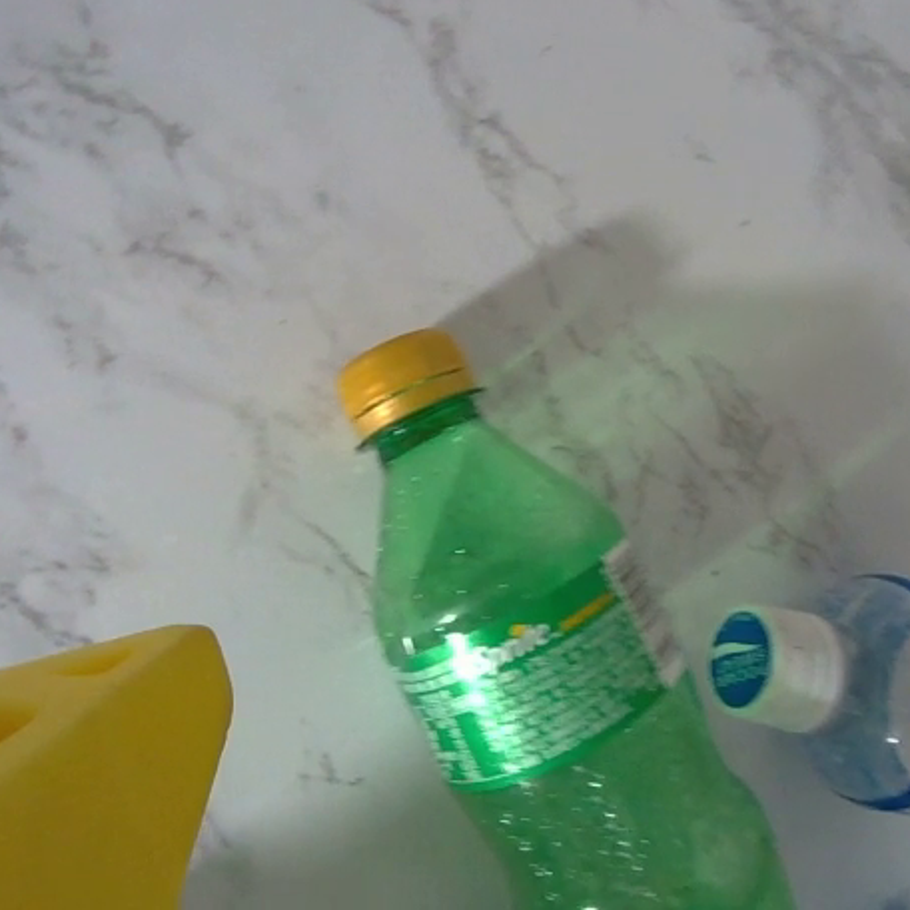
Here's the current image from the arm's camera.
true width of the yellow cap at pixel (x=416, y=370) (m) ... 0.016
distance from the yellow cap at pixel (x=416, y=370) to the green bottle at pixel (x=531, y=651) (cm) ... 6.4
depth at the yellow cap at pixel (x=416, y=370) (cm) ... 17.0
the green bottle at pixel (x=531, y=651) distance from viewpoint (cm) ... 15.1
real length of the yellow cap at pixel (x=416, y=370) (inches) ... 1.1
